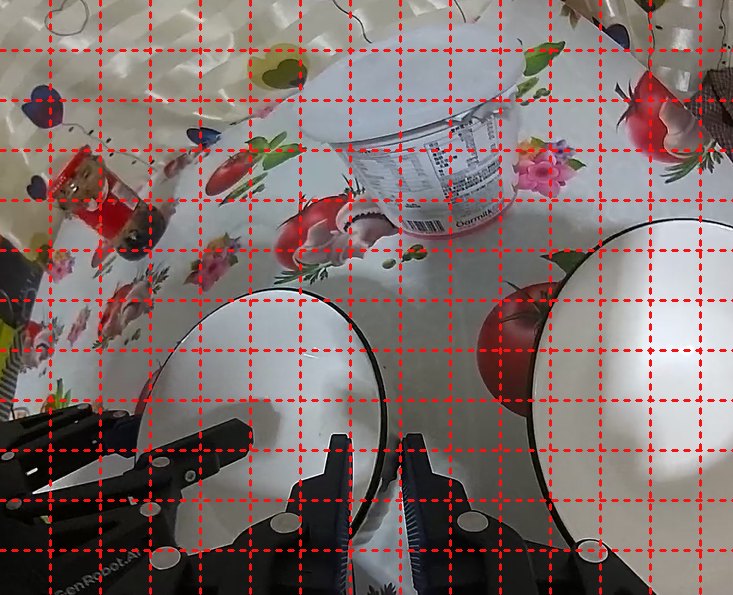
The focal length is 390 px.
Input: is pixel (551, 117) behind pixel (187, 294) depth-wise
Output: No.
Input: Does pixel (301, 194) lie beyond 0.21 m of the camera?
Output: Yes.
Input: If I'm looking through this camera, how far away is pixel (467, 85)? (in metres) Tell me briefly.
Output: That's 0.14 m.
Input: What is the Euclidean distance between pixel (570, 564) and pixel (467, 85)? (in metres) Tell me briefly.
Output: They're about 0.16 m apart.
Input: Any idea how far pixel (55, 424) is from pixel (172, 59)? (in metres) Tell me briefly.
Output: I'd say 0.39 m.
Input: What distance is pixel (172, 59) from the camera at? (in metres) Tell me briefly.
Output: I'd estimate 0.34 m.
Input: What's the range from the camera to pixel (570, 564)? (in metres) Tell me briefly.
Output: Estimated at 0.06 m.
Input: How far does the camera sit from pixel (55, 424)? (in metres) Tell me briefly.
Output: About 0.14 m from the camera.
